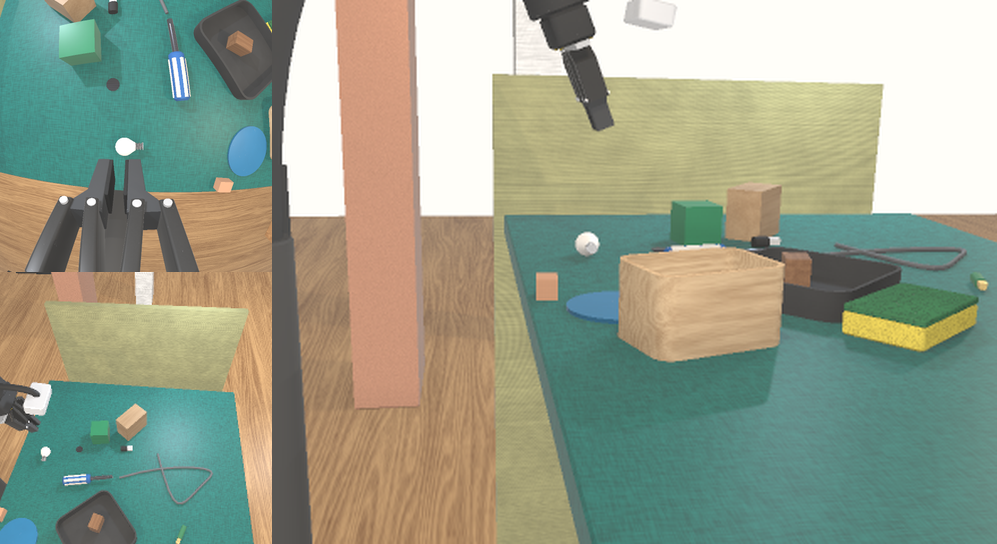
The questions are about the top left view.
How far does the screwdriver at pixel (177,68) lie from the point of view of this shot (inches)? Just the number.
=> 8.7
Which is at a greater distance from the camera, the block at pixel (223,184) or the cube at pixel (80,42)?
=> block
Tell me the distance from the camera to the coin at pixel (112,84). I need it in inches. Just the number.
=> 9.6
Calculate the distance from point (195,130) to the block at pixel (223,184). I need it in inches. Just the number.
=> 4.4
